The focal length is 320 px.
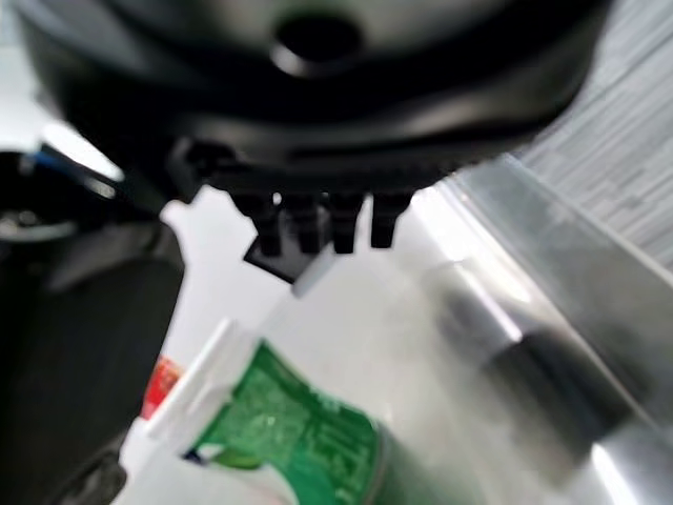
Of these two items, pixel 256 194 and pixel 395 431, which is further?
pixel 395 431

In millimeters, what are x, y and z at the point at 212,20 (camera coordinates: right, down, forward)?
(-17, -35, 45)

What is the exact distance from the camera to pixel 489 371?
0.436 ft

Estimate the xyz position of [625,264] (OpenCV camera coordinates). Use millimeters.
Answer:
(111, 0, 122)

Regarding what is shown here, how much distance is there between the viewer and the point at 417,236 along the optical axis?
0.25m

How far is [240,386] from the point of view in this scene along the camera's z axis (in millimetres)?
124

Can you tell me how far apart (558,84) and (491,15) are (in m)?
0.02

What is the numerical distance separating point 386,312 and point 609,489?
0.14 meters

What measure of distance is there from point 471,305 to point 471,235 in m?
0.06

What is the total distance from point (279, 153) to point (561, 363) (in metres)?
0.12

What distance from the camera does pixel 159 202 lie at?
0.08 meters

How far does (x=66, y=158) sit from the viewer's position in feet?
0.18

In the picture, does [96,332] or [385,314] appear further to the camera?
[385,314]

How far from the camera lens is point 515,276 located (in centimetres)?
15.4

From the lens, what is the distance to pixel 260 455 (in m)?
0.12

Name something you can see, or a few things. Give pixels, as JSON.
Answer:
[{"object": "cup", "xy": [305, 442]}]

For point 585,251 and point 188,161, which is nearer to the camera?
point 188,161

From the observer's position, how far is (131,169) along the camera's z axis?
64 mm
